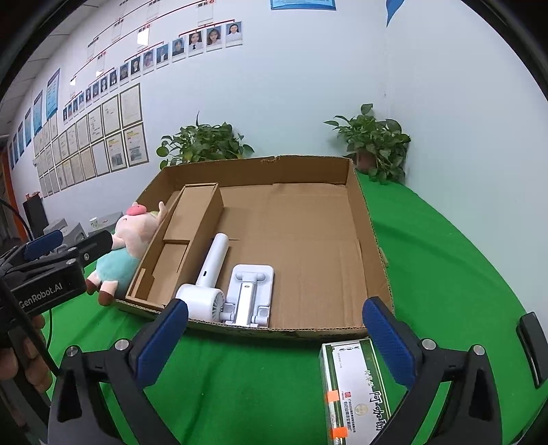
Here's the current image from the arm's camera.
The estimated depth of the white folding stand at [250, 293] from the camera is 0.278 m.
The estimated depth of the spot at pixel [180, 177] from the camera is 0.488 m.
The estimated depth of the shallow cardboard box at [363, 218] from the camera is 0.320 m.
